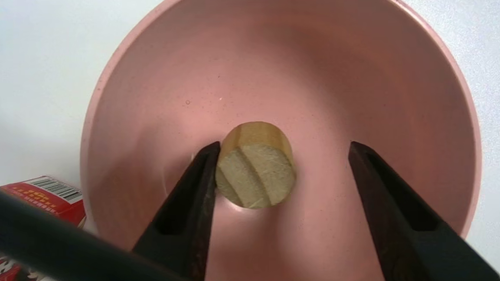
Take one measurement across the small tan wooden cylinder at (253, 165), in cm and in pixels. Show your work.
Real span ≈ 4.0 cm
Endpoints: (246, 123), (260, 207)
Span in the image = √((260 − 246)² + (207 − 123)²) = 85 px
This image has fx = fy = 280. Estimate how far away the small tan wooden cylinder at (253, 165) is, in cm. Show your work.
Depth = focal length × real span ÷ span in the image = 280 × 4.0 ÷ 85 = 13.2 cm
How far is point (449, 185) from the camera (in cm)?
11.3
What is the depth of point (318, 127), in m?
0.165
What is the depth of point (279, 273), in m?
0.151
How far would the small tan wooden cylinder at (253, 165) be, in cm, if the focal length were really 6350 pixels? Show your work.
Depth = focal length × real span ÷ span in the image = 6350 × 4.0 ÷ 85 = 298.8 cm
